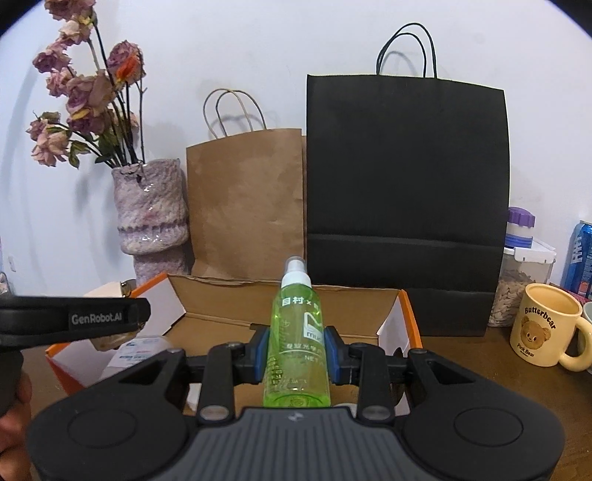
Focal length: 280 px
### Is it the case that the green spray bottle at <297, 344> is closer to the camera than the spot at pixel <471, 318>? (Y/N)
Y

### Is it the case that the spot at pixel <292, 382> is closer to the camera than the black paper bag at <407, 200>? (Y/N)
Y

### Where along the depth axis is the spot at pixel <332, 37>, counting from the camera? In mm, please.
321 mm

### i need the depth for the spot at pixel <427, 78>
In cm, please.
23.7 cm

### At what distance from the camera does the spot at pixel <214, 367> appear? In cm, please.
7.8 cm

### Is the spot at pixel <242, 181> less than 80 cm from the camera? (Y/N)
Y

